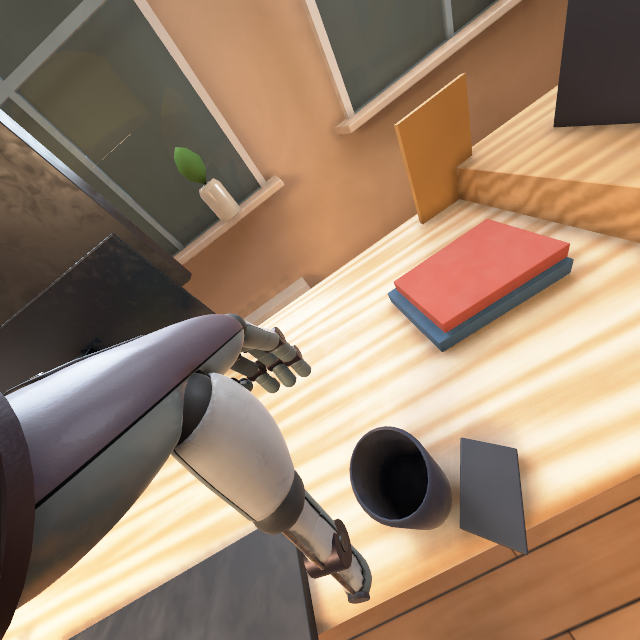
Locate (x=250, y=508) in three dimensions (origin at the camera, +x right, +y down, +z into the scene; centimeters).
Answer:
(-2.4, 6.4, 8.0)

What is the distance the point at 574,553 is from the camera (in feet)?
2.200

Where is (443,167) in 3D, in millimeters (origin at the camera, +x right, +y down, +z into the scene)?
(319, -394, 608)

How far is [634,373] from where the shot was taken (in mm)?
293

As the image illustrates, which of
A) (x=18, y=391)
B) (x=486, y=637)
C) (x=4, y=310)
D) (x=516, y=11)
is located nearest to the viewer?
(x=18, y=391)

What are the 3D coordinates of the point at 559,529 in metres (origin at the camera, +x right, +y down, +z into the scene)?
(0.719, 0.629, 0.708)

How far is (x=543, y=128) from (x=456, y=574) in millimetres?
1267

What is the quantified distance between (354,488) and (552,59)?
2.086 metres

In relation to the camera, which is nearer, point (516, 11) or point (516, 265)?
point (516, 265)

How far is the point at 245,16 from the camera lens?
82.7 centimetres

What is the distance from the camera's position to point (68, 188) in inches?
17.52

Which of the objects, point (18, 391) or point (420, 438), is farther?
point (420, 438)

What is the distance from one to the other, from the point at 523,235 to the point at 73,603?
117.1 cm

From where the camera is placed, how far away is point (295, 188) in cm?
118.2

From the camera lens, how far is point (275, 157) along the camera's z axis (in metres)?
1.085

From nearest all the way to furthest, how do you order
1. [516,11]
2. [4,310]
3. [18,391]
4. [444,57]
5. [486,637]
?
[18,391] < [4,310] < [486,637] < [444,57] < [516,11]

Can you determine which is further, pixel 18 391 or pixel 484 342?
pixel 484 342

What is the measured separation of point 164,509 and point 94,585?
19.3 cm

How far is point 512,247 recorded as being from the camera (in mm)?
420

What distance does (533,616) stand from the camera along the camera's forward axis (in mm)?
644

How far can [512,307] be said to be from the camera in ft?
1.346

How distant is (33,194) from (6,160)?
0.173 ft

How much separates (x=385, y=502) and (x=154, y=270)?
656 millimetres
